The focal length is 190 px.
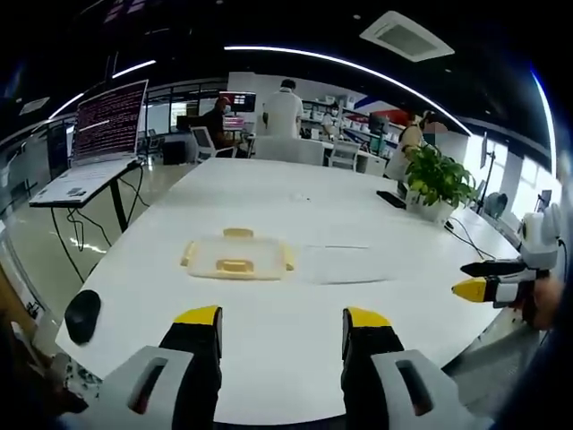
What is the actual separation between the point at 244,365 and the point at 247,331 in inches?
1.94

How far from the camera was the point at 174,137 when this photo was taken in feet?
11.70

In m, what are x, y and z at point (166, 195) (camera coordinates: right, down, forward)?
(-0.389, -0.088, 0.545)

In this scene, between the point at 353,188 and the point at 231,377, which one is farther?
the point at 353,188

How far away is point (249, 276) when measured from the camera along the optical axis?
303 millimetres

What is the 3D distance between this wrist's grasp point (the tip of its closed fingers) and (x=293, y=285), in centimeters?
18.6

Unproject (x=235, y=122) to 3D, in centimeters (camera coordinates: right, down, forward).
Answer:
(-89.3, -184.9, 309.2)

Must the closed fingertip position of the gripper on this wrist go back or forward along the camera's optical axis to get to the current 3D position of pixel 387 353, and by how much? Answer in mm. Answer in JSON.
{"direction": "back", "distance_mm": 72}

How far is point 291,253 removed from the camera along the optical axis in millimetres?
376

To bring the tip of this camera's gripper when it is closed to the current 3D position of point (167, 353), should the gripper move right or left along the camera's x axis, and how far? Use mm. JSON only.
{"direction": "left", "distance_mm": 42}

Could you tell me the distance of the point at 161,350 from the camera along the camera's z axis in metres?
0.05

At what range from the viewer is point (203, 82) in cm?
383.1

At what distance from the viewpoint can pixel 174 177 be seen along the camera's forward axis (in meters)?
3.01

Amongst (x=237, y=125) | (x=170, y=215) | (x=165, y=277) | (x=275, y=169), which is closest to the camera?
(x=165, y=277)

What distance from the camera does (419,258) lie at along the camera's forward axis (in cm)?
40.1

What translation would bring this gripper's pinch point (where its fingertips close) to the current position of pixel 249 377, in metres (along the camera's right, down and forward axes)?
(-0.036, 0.127, 0.035)

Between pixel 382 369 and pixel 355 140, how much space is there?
5423 millimetres

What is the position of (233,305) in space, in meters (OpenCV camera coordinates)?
(-0.073, 0.121, 0.251)

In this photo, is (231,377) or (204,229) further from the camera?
(204,229)

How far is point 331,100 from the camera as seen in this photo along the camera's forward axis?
15.325 feet

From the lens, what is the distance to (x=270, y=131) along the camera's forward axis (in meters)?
2.44

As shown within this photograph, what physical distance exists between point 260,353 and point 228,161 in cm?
100.9

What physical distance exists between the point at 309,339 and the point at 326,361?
39 mm

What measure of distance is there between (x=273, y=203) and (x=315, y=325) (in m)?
0.40

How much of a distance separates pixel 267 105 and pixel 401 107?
477.1cm

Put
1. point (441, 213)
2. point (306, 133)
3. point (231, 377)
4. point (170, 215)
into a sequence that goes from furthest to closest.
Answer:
point (306, 133)
point (441, 213)
point (170, 215)
point (231, 377)

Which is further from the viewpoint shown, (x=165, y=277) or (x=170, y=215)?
(x=170, y=215)
